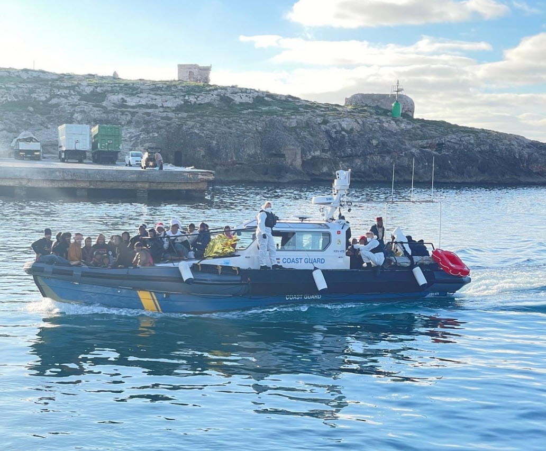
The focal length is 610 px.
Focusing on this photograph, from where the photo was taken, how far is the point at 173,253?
722 inches

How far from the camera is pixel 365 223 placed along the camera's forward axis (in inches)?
1471

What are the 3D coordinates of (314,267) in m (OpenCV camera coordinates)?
(1.24, 1.25, 18.17)

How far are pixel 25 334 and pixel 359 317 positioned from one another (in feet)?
30.0

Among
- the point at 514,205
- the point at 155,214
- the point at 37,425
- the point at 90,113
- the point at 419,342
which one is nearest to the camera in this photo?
the point at 37,425

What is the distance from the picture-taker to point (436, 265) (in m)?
19.7

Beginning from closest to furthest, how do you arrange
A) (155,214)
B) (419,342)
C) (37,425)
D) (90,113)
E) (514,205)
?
(37,425), (419,342), (155,214), (514,205), (90,113)

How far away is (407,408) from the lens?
1170cm

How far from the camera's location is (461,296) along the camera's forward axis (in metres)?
20.6

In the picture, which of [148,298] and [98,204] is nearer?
[148,298]

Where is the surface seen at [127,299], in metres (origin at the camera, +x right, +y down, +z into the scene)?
(-4.08, 2.06, 17.08)

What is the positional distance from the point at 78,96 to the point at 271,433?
75145 mm

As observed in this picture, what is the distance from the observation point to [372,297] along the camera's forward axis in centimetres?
1880

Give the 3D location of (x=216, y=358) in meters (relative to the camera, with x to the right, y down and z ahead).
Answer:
(-1.31, 3.09, 14.16)

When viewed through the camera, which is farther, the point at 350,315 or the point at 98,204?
the point at 98,204

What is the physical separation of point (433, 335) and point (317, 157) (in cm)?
6391

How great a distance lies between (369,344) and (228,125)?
63.1m

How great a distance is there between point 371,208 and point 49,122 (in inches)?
1698

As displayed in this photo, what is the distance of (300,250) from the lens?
59.6 feet

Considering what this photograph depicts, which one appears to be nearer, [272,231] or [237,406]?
[237,406]

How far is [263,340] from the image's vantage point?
1548 centimetres

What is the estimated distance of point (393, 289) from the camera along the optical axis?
62.2ft

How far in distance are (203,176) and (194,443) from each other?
1599 inches
